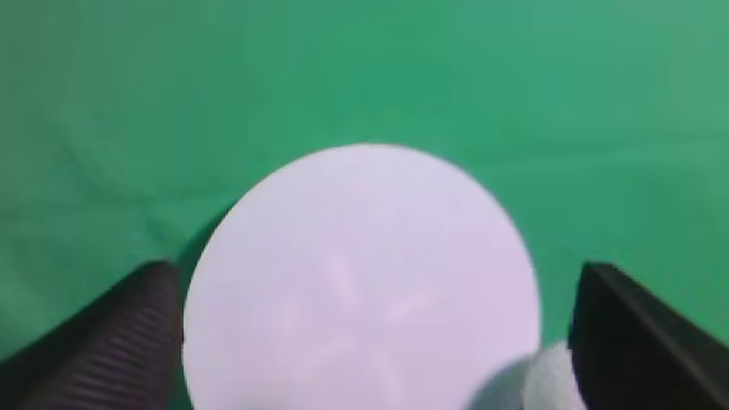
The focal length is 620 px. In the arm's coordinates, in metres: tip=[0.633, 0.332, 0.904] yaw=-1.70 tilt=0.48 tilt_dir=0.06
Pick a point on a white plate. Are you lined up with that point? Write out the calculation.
White plate: pixel (360, 306)
Where the gripper would land: (402, 267)
Offset right in the picture ≈ -0.013 m
Offset up in the picture ≈ -0.013 m
Picture right, in the arm's axes = (cos(yaw), sin(yaw)) = (cos(-1.70), sin(-1.70)) = (-0.129, -0.992)
Picture up, in the arm's axes = (-sin(yaw), cos(yaw)) = (0.992, -0.129)
Move = offset right × picture right + offset up × picture up = -0.013 × (-0.129, -0.992) + (-0.013) × (0.992, -0.129) = (-0.011, 0.015) m
Target = tip + move = (0.633, 0.332) + (-0.011, 0.015) = (0.622, 0.347) m
Length of the move = √((-0.011)² + 0.015²) = 0.019 m
Lined up (within 0.02 m)? 0.019 < 0.02, so yes
